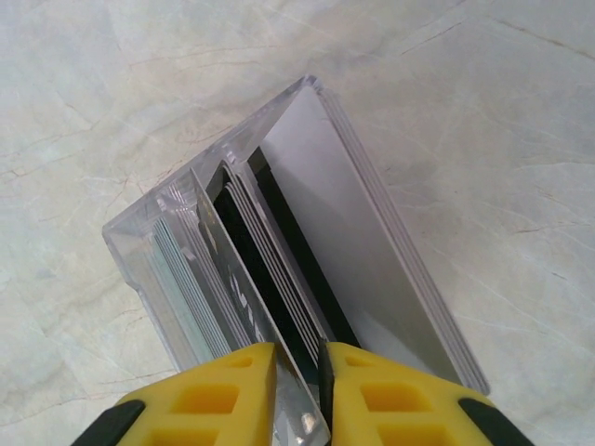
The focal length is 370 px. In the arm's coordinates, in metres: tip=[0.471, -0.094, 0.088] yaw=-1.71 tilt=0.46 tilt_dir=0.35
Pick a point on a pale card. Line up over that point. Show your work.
Pale card: pixel (299, 413)
Going straight down, the gripper lands at: (309, 341)
Error right in the image ≈ -0.002 m
Error up in the image ≈ -0.019 m
Image right, in the arm's axes = (cos(yaw), sin(yaw)) = (cos(-1.71), sin(-1.71)) = (-0.139, -0.990)
Image up, in the arm's axes = (-sin(yaw), cos(yaw)) = (0.990, -0.139)
Move = error right · image right + error up · image up = -0.002 · (-0.139, -0.990) + (-0.019) · (0.990, -0.139) = (-0.019, 0.005) m
New position = tip + move = (0.471, -0.094) + (-0.019, 0.005) = (0.452, -0.089) m
Distance to move = √((-0.019)² + 0.005²) = 0.01965 m
Lined up before moving (within 0.02 m)? 0.01965 < 0.02, so yes
